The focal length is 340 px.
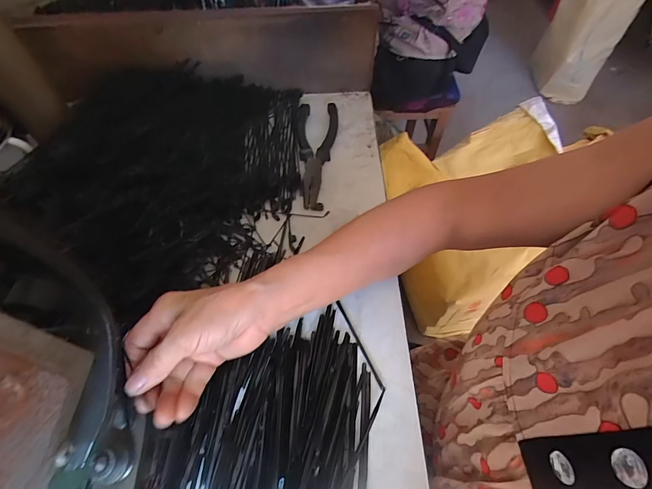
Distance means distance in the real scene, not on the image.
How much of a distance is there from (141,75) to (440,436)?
0.59 meters

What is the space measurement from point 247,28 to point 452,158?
675 millimetres

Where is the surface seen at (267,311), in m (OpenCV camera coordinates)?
(-0.044, 0.051, 0.260)

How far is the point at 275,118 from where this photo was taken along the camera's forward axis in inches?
19.44

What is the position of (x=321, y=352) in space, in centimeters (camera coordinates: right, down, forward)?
(-0.4, 10.3, 32.4)

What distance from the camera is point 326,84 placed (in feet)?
1.74

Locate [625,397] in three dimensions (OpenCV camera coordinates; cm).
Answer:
(14.2, 7.2, 16.2)

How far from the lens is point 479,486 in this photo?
225 mm

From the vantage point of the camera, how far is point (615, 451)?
0.16 m

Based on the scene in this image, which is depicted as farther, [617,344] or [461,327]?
[461,327]

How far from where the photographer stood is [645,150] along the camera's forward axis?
19.7 centimetres

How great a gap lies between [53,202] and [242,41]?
32.1cm

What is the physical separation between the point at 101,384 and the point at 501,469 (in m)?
0.26

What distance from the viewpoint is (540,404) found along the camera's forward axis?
20.8 cm

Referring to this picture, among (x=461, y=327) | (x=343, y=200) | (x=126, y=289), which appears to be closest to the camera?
(x=126, y=289)

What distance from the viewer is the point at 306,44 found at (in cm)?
48.3

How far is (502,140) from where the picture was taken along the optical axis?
0.93 meters

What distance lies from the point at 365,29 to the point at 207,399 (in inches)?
19.63

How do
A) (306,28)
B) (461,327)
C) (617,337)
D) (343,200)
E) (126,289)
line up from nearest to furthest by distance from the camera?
1. (617,337)
2. (126,289)
3. (343,200)
4. (306,28)
5. (461,327)

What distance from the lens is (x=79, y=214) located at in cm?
34.3

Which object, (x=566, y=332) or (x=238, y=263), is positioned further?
(x=238, y=263)

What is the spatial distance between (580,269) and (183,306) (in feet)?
0.87

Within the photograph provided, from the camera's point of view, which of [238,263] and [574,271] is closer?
[574,271]
